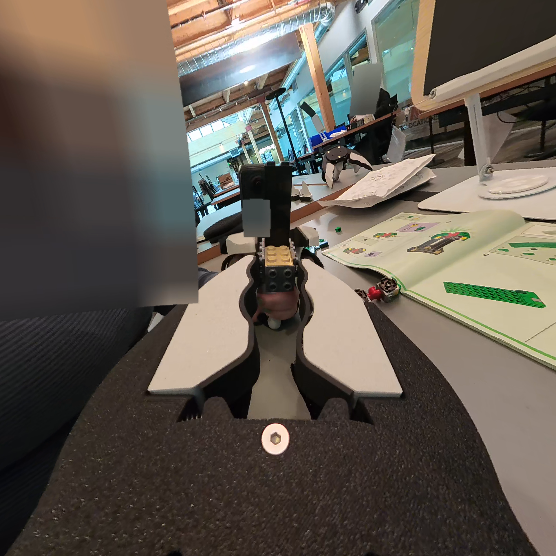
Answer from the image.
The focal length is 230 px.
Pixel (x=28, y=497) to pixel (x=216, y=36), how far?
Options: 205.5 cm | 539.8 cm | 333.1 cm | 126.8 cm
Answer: 539.8 cm
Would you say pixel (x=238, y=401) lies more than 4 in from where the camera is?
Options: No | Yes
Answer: Yes
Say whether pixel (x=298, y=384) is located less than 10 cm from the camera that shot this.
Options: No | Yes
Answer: Yes
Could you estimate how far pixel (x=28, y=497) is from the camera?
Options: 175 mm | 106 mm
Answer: 175 mm
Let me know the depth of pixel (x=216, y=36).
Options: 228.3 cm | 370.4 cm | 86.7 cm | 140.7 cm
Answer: 370.4 cm
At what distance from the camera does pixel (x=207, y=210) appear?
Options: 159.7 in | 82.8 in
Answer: 159.7 in
